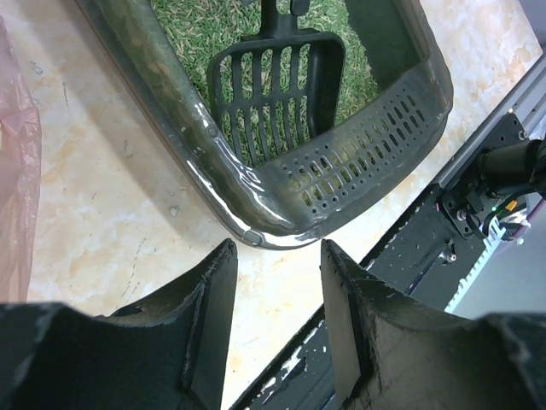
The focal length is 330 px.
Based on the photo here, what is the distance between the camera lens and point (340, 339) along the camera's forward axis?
0.103 meters

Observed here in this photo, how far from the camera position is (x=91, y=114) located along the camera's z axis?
260 mm

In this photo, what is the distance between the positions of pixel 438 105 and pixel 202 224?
0.771ft

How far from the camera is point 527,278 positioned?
468mm

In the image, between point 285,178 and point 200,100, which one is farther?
point 285,178

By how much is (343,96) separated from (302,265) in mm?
168

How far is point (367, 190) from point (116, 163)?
203mm

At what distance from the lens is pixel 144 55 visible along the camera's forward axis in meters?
0.201

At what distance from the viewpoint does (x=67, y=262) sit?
9.77 inches

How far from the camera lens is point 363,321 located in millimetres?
77

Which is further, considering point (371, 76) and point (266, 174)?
point (371, 76)

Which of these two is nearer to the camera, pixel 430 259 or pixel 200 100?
pixel 200 100

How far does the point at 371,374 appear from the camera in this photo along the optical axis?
7.0cm

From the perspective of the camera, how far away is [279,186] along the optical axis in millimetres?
239

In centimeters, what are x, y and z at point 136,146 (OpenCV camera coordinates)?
(-11.5, -4.8, 27.3)

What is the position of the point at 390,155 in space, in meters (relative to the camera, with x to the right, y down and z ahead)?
(0.096, -0.043, 0.281)

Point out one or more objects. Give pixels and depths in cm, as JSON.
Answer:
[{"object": "scoop", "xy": [273, 85], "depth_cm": 24.3}]
